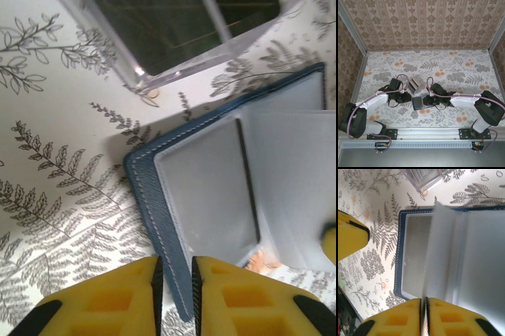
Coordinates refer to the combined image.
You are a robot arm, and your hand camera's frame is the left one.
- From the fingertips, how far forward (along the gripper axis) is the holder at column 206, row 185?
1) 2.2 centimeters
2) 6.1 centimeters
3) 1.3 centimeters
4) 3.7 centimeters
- 2)
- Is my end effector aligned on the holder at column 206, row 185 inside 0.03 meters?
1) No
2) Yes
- 2)
